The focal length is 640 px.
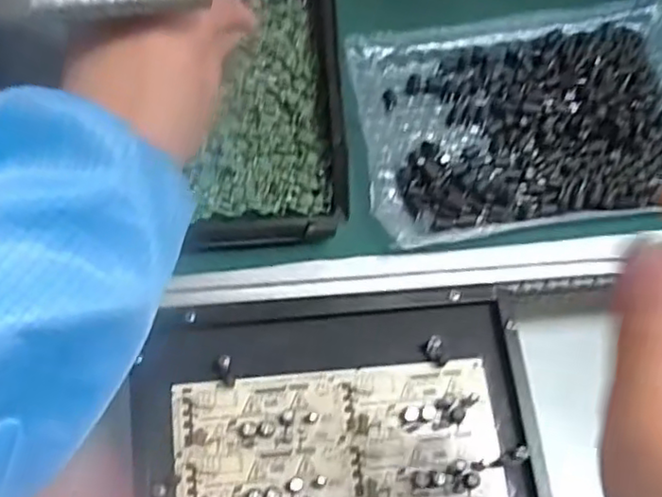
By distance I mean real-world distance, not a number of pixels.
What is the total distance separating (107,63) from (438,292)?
252 millimetres

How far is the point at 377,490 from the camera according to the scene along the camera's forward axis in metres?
0.392

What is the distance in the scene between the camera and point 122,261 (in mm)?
296

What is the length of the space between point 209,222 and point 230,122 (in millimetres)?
73

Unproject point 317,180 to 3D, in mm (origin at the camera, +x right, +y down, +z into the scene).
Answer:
(-10, -40, 417)

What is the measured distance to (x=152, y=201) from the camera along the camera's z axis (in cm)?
30.5

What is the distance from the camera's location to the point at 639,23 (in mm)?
536

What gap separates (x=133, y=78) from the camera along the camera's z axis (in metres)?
0.339

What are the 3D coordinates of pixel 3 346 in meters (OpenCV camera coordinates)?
(-0.139, 0.042, 0.262)

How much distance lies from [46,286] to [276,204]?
0.172m

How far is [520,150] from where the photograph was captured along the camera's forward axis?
1.622ft

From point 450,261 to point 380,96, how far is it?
13.4 cm

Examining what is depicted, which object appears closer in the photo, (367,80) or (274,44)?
(274,44)

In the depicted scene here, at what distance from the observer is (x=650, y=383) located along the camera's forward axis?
197mm

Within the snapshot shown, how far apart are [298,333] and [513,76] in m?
0.258

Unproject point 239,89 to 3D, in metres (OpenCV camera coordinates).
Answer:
(-0.062, -0.102, 0.443)

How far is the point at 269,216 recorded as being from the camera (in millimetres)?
413

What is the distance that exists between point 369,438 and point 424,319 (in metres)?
0.091

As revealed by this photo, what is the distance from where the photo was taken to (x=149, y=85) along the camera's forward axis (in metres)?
0.343
